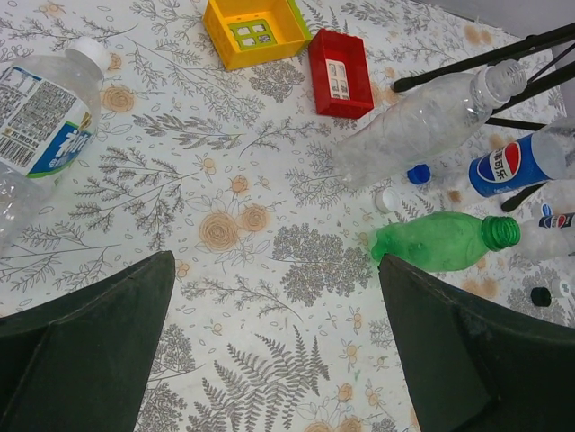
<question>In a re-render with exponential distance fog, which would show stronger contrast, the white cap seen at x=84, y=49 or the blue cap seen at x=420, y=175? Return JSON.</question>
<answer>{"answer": "the white cap"}</answer>
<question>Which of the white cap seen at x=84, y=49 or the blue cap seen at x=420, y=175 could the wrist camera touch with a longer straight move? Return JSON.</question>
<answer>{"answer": "the blue cap"}</answer>
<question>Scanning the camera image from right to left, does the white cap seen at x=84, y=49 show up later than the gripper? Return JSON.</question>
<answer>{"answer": "yes"}</answer>
